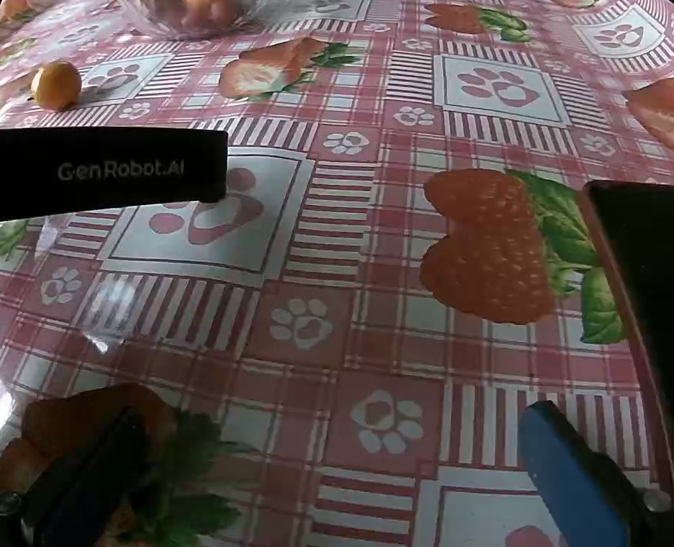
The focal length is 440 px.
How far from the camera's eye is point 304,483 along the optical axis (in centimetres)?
10.3

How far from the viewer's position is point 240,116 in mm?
206

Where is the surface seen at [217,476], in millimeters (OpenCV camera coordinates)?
(-31, 53, 104)

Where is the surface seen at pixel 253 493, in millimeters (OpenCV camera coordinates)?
(-21, 56, 102)

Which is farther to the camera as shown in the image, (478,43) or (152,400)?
(478,43)

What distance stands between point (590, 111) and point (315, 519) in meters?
0.244

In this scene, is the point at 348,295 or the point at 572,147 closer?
the point at 348,295

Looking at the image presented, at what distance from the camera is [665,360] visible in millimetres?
108

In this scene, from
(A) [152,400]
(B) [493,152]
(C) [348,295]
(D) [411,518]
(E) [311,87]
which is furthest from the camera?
(E) [311,87]

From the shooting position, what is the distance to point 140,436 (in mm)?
100

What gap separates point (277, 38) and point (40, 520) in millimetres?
297

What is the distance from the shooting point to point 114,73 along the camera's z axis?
10.37 inches

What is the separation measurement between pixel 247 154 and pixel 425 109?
92mm

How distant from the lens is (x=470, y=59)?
24.7 centimetres

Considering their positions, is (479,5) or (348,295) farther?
(479,5)

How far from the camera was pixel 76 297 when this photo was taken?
5.60 inches

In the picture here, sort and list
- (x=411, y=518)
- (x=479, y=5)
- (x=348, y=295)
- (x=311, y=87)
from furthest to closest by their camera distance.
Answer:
1. (x=479, y=5)
2. (x=311, y=87)
3. (x=348, y=295)
4. (x=411, y=518)

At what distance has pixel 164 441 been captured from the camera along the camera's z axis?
11.0cm

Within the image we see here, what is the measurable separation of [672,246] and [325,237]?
13.5 cm

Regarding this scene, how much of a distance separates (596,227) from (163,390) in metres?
0.160

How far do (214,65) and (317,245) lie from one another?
0.566ft

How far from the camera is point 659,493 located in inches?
3.61

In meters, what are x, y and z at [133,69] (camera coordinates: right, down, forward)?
(-0.141, -0.143, 0.262)
